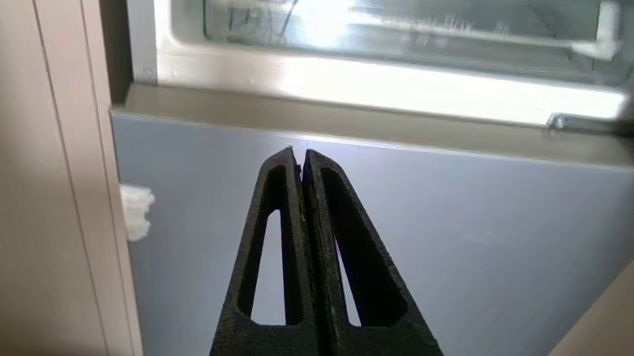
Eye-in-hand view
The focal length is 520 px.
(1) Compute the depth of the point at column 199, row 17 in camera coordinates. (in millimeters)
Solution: about 536 millimeters
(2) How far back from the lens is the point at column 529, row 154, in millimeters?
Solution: about 568 millimeters
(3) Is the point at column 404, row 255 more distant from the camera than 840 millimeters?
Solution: no
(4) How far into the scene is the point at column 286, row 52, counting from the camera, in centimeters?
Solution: about 55.7 centimeters
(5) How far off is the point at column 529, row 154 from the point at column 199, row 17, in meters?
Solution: about 0.365 meters
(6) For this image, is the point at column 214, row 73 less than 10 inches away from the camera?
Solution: no
